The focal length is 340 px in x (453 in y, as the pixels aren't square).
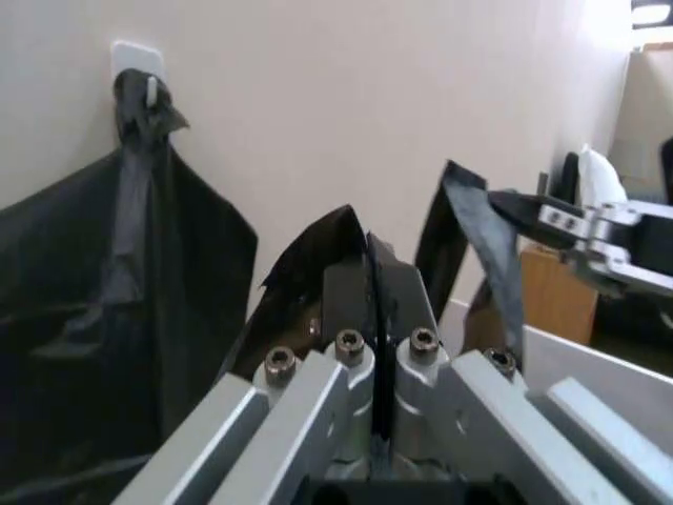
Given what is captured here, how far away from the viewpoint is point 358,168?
2.152 feet

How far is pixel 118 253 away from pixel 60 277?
46 millimetres

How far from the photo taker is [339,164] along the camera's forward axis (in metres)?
0.616

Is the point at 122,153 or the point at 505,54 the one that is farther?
the point at 505,54

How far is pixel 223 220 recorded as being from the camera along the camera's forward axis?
42.9 cm

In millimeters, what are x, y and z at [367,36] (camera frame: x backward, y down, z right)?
(-604, -293, 62)

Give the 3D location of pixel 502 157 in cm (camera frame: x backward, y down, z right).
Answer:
(-119.3, -26.0, 59.9)

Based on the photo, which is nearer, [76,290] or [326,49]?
[76,290]

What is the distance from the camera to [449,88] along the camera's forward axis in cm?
85.7

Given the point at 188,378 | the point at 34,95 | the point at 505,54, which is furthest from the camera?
the point at 505,54

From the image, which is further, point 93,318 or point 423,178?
point 423,178

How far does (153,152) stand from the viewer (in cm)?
33.3

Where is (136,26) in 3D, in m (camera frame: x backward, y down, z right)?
(-0.345, -0.175, -0.201)

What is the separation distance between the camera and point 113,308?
319mm

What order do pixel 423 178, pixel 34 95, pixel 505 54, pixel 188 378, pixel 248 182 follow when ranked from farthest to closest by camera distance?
pixel 505 54
pixel 423 178
pixel 248 182
pixel 188 378
pixel 34 95

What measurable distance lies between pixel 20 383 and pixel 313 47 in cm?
46.1

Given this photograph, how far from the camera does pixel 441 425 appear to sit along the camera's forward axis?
0.081m

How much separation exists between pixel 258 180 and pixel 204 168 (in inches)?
3.26

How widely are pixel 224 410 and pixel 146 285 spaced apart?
1.025ft

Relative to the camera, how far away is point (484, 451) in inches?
2.69

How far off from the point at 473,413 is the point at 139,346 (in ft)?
1.152

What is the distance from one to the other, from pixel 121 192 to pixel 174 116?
82 mm

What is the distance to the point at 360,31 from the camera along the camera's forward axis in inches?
23.12
